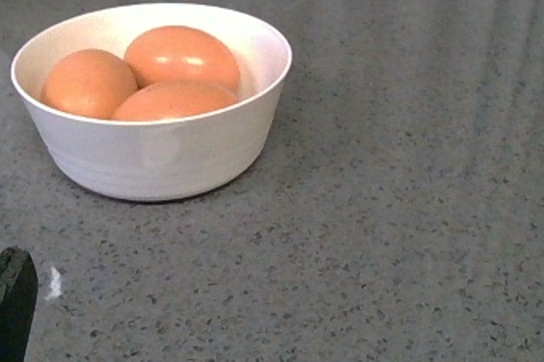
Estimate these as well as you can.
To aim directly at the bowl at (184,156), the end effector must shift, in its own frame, down.
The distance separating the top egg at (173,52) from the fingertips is 20.3 cm.
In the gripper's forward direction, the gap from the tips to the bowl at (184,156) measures 12.3 cm.
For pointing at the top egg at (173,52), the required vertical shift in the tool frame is down.
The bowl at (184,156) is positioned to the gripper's left.
